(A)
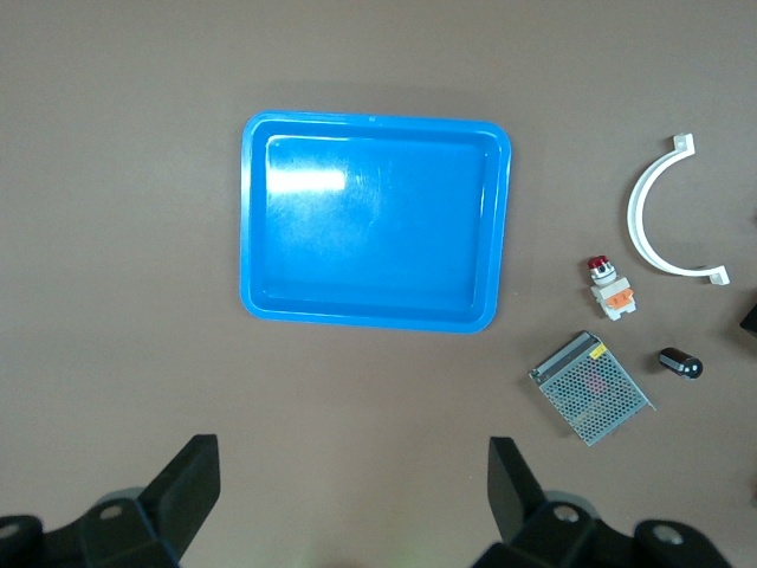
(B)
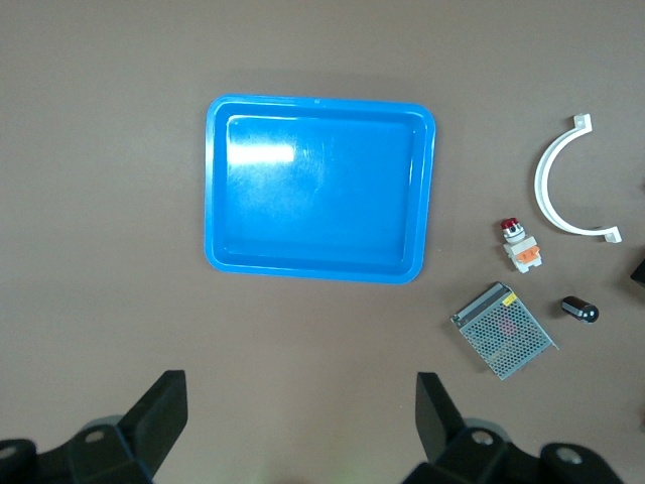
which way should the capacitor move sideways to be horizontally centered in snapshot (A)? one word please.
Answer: Left
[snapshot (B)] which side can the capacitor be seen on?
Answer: Right
